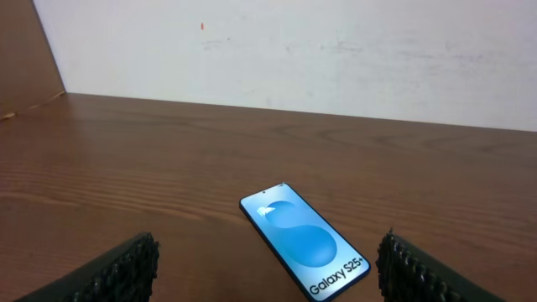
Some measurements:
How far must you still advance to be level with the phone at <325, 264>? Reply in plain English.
Looking down the gripper's axis, the fingertips are behind the phone at <325, 264> by 4.8 inches.
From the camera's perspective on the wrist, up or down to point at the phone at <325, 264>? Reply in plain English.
In the camera picture, the vertical way to aim at the phone at <325, 264> is down.
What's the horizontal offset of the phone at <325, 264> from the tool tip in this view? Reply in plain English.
The left-right offset of the phone at <325, 264> with respect to the end effector is 2.2 inches right.
